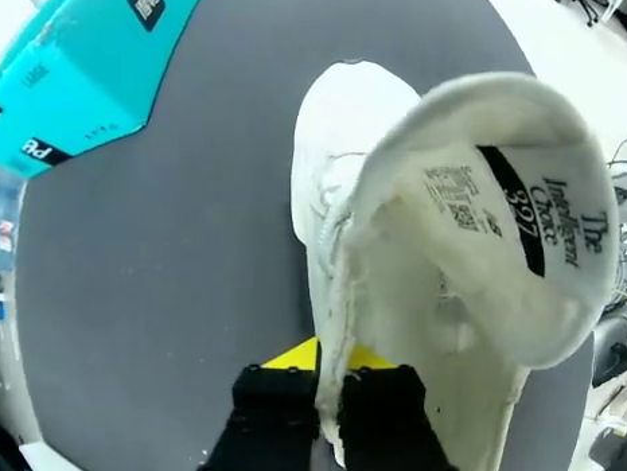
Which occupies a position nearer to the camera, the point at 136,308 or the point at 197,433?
the point at 197,433

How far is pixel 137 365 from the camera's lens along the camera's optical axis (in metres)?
0.191

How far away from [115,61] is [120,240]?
0.163 metres

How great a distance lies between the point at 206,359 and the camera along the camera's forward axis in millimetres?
185

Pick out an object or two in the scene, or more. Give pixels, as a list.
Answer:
- shoe (481, 232)

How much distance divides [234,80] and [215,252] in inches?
6.31

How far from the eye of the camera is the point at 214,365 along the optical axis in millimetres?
184

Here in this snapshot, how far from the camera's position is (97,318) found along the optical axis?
0.203 meters

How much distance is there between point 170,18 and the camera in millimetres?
229

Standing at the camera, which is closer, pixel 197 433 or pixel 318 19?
pixel 197 433

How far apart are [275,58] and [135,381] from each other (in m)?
0.320

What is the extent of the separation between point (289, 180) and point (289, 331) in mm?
106

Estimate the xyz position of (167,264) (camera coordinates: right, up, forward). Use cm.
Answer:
(-11.6, -2.2, 20.3)

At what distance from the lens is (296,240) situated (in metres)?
0.194

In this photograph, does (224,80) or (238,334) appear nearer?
(238,334)

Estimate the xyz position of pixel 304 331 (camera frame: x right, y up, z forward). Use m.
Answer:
(-0.006, -0.064, 0.182)

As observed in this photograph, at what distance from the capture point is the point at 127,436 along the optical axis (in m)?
0.179

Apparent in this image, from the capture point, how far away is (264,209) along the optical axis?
0.201 meters
